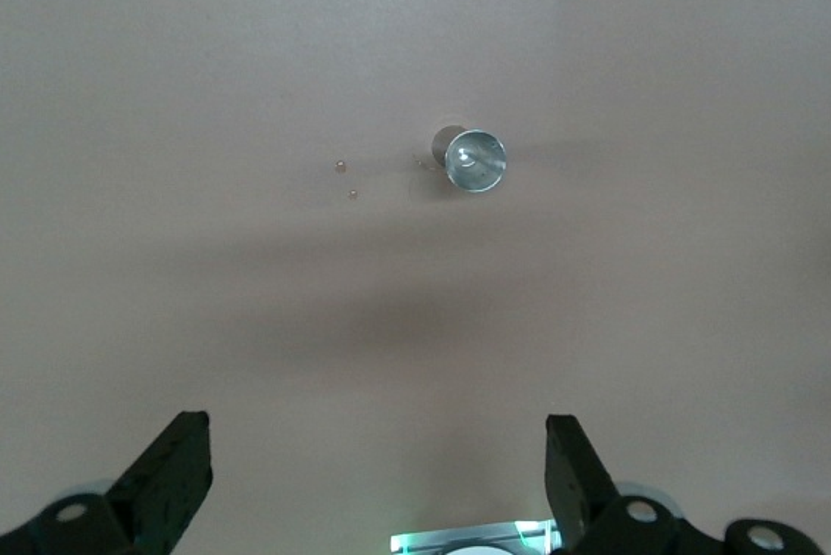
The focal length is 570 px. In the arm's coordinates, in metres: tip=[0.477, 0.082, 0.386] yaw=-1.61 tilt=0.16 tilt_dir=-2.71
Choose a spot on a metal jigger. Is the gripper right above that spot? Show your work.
Metal jigger: at (472, 156)
Where the gripper would land: (374, 177)
Gap right in the picture ≈ 0.078 m
Gap up in the picture ≈ 0.033 m
Picture right, in the arm's axes = (cos(yaw), sin(yaw)) = (cos(-1.61), sin(-1.61)) = (-0.039, -0.999)
Picture up, in the arm's axes = (-sin(yaw), cos(yaw)) = (0.999, -0.039)
Move = gap right · picture right + gap up · picture up = 0.078 · (-0.039, -0.999) + 0.033 · (0.999, -0.039) = (0.030, -0.079) m
Target = tip + move = (0.477, 0.082) + (0.030, -0.079) = (0.507, 0.003) m
Length of the move = √(0.030² + (-0.079)²) = 0.085 m
Lined up (within 0.02 m)? 0.085 ≥ 0.02, so no
